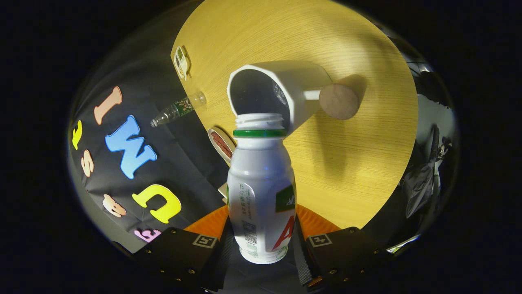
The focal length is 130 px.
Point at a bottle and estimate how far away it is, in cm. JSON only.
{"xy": [262, 182], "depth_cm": 8.1}
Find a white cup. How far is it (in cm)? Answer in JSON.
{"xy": [288, 99], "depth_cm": 9.8}
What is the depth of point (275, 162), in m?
0.085
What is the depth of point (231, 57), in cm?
23.0
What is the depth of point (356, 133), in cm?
20.1
